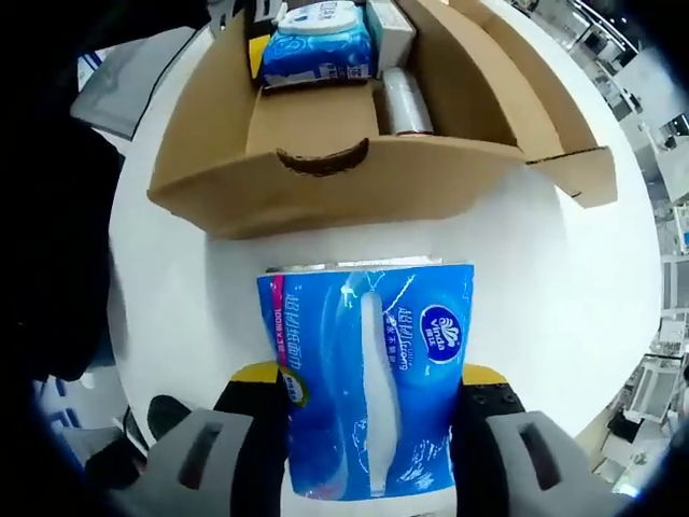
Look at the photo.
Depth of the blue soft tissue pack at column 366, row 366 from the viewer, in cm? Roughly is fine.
8
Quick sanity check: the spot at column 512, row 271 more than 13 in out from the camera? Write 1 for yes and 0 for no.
0
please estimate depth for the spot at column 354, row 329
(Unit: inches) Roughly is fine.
3
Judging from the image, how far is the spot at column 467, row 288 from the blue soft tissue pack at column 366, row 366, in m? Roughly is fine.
0.05
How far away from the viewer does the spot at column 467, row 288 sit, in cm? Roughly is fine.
8
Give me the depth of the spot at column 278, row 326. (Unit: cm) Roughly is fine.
8
